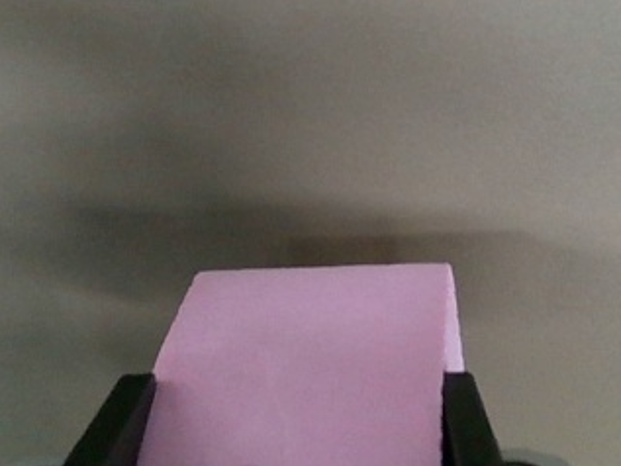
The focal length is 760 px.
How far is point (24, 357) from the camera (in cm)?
24.8
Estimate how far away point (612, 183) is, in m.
0.182
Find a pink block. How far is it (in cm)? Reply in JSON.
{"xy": [296, 376], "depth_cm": 14.5}
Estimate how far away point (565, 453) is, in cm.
21.9
